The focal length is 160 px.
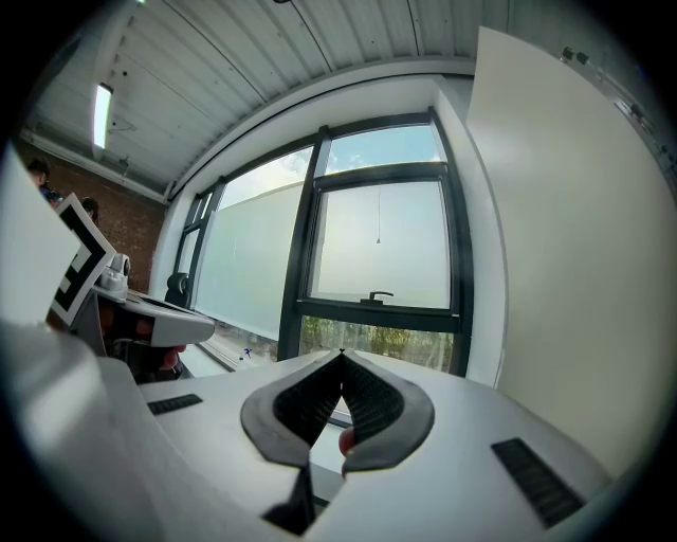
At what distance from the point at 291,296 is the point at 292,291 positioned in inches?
1.22

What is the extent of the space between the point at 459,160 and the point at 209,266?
91.39 inches

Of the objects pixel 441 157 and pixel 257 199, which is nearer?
pixel 441 157

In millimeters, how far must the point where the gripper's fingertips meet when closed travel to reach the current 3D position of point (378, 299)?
738

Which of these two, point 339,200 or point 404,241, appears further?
point 339,200

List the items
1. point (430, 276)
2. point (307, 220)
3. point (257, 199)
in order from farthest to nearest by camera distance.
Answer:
point (257, 199)
point (307, 220)
point (430, 276)

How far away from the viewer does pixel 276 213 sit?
3.966ft

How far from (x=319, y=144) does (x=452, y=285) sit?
136.5 cm

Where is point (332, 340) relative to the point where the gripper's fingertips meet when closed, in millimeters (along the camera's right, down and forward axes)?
(-44, 346, 783)

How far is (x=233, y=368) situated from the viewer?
1.036 metres

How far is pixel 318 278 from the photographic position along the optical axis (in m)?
0.972

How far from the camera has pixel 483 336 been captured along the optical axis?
445mm

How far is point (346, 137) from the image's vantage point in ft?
3.789

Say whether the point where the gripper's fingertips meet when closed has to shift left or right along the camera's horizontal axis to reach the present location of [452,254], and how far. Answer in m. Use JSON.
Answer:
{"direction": "right", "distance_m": 0.531}

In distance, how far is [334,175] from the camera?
0.979 m

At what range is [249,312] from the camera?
114.1 centimetres

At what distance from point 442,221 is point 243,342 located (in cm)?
172.9

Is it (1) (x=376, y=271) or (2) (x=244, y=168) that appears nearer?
(1) (x=376, y=271)

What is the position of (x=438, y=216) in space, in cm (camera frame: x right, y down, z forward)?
(54.8, -31.4, 79.9)

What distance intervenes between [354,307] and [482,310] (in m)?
0.565

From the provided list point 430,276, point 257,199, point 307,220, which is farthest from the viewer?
point 257,199

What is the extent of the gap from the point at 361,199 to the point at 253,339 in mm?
1356

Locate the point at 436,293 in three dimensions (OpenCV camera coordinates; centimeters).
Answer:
(47.7, 11.0, 73.4)

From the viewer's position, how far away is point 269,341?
1.113m

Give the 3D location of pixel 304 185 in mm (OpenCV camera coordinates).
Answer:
(-263, -607, 1033)

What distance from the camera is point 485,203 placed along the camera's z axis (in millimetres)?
453

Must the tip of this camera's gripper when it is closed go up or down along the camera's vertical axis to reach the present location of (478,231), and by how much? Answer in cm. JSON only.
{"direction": "up", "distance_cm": 22.2}
